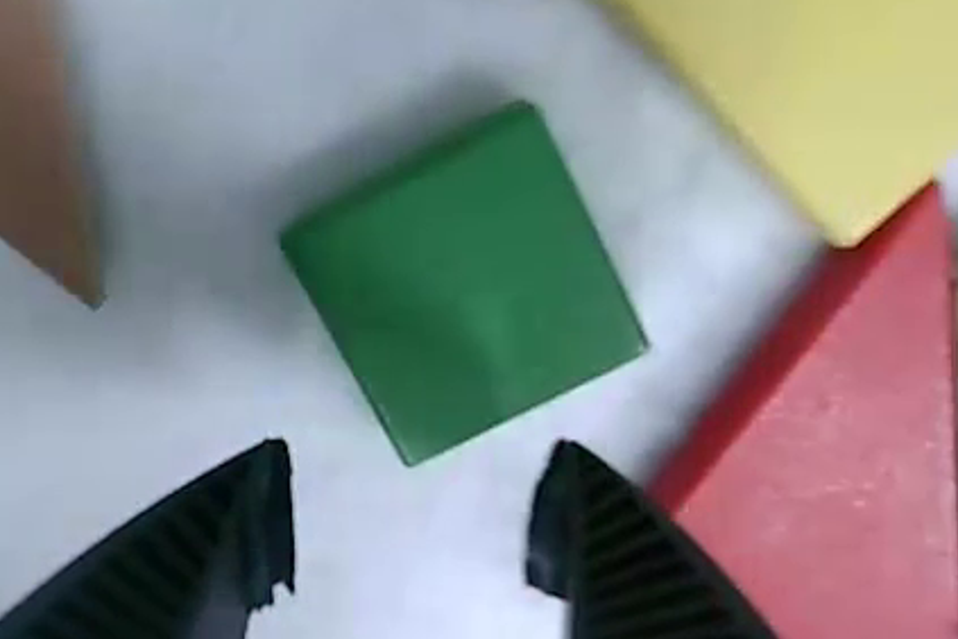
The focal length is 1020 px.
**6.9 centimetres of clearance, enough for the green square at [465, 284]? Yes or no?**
Yes.

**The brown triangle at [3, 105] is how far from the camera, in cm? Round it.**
12 centimetres.

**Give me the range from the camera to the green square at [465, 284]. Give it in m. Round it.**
0.13 metres.

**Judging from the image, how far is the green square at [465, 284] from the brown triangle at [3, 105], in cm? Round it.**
6 centimetres.

